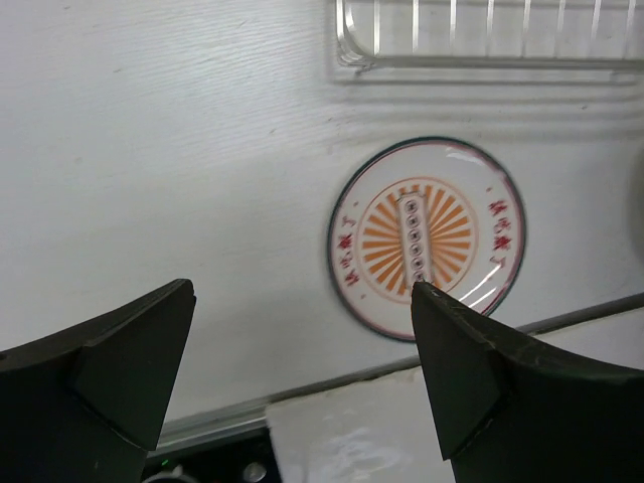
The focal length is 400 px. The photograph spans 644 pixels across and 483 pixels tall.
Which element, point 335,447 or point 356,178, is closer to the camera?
point 356,178

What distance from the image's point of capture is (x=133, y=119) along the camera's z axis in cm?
30.4

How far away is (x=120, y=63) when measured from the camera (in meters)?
0.296

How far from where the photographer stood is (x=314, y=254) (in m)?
0.344

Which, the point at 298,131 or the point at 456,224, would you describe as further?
the point at 456,224

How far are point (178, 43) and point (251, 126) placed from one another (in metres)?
0.081

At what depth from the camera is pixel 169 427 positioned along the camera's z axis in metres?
0.356

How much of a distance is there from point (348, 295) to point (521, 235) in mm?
172

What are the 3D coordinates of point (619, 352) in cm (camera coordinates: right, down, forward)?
(31.3, 11.0, 40.0)

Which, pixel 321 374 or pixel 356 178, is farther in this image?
pixel 321 374

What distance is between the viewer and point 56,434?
73 millimetres

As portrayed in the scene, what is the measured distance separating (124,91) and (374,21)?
0.204 meters

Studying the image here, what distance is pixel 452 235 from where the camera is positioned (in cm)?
35.8

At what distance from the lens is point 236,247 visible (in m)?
0.334

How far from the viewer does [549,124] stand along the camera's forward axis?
1.149 feet

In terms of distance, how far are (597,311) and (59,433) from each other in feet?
1.520

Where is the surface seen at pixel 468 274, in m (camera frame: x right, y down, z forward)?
(0.143, 0.027, 0.367)

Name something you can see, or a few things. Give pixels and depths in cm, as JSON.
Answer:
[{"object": "small plate", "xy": [426, 237], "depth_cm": 35.4}]
